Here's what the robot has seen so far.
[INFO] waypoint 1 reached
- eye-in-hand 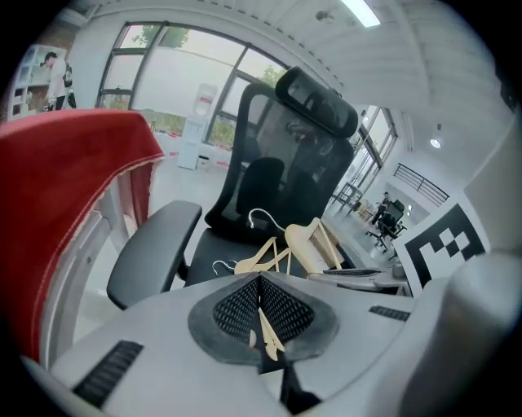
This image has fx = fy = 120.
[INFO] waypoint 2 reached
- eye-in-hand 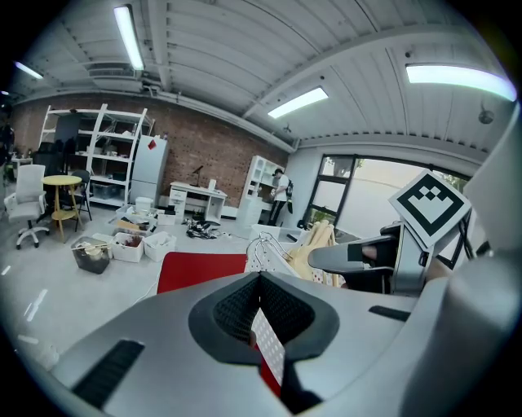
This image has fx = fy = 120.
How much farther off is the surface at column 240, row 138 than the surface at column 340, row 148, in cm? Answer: 57.7
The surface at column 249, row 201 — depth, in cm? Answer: 319.7
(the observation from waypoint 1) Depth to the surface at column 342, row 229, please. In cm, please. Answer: 201.2
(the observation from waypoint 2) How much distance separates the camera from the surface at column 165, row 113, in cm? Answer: 203.4
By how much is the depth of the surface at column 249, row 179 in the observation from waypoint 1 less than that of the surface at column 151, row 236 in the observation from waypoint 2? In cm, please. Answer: 80.9
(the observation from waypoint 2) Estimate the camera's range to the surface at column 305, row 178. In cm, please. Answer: 346.5
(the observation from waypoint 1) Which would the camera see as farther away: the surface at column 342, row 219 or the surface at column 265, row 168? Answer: surface at column 342, row 219
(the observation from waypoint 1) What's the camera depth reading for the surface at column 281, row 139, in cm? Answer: 38.9
